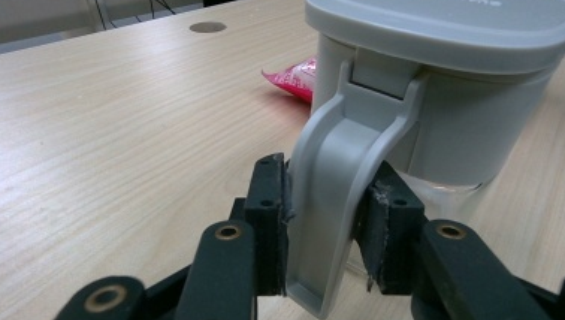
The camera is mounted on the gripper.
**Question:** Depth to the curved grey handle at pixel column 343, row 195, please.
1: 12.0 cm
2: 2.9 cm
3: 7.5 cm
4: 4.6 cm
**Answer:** 3

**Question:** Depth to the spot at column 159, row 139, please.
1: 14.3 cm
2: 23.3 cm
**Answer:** 2

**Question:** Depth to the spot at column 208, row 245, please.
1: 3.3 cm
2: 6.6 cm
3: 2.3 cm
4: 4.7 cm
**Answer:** 2

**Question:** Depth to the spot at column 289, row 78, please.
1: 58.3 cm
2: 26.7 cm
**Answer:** 2

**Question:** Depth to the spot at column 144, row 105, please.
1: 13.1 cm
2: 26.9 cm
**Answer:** 2

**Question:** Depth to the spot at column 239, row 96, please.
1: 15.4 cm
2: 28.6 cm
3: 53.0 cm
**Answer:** 2

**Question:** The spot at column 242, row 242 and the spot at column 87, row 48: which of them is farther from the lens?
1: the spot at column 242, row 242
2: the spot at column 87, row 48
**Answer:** 2

